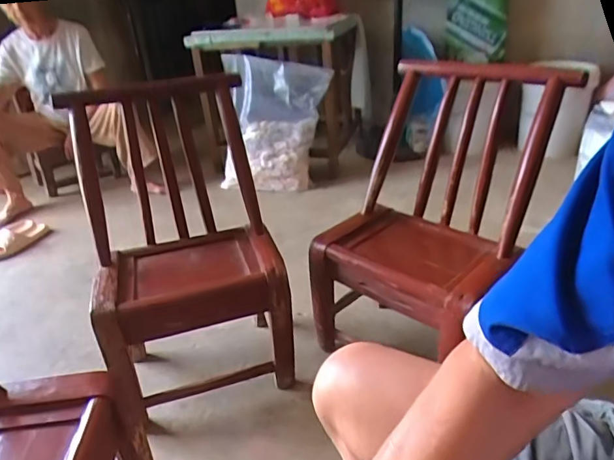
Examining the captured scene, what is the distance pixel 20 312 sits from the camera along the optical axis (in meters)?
1.527

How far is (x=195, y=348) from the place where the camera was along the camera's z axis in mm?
1255

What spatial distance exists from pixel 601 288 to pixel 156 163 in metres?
2.221

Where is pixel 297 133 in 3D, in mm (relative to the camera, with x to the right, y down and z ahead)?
(-38, -404, 2040)

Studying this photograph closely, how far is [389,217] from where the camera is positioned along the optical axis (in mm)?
1189

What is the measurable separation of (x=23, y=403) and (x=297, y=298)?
41.66 inches

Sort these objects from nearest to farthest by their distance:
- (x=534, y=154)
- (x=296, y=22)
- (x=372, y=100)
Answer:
(x=534, y=154) → (x=296, y=22) → (x=372, y=100)

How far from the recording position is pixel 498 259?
0.927m

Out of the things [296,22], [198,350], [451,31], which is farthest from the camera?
[451,31]

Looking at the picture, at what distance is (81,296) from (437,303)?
1.184 m

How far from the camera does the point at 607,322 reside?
29.0 centimetres

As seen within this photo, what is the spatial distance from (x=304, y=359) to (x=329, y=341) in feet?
0.242

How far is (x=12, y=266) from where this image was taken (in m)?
1.802

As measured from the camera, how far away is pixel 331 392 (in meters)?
0.535

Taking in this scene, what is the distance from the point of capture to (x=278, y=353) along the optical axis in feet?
3.483

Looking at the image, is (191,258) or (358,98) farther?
(358,98)

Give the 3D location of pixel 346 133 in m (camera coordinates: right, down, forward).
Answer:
(0.189, -0.464, 2.344)

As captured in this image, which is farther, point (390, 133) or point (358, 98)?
point (358, 98)

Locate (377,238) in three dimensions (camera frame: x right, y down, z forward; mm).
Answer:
(164, 19, 1129)

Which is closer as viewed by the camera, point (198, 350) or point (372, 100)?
point (198, 350)

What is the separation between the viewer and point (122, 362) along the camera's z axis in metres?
0.933

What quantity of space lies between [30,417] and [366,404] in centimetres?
50.1

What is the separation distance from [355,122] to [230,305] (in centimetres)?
162.4
